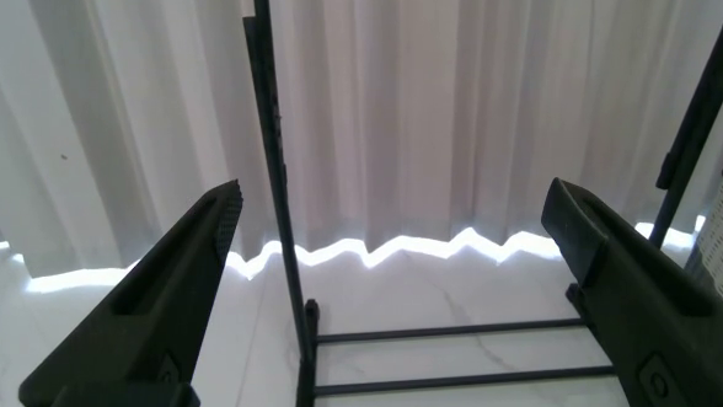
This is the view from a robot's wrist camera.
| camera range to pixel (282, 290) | 111.9 centimeters. |
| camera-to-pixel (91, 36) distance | 100.9 centimeters. |
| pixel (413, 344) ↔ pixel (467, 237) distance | 47.4 centimeters. |
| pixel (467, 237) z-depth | 131.4 centimeters. |
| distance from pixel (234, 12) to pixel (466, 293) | 94.2 centimeters. |
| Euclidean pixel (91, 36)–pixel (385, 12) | 74.7 centimeters. |
